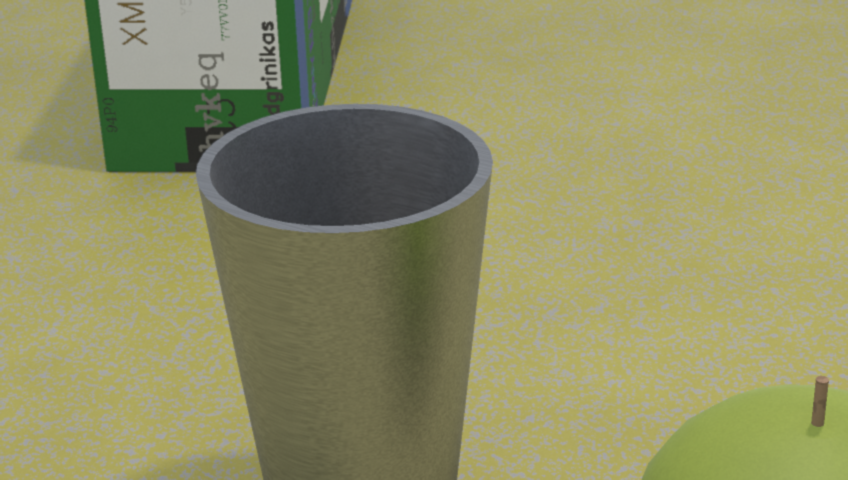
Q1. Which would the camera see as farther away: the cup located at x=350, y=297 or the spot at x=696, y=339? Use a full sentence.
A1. Of the cup located at x=350, y=297 and the spot at x=696, y=339, the more distant from the viewpoint is the spot at x=696, y=339.

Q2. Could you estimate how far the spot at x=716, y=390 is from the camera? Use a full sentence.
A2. The spot at x=716, y=390 appears at a camera distance of 45 cm.

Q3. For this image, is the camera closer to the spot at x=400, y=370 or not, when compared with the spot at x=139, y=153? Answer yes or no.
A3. yes

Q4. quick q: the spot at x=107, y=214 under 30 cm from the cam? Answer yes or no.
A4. no

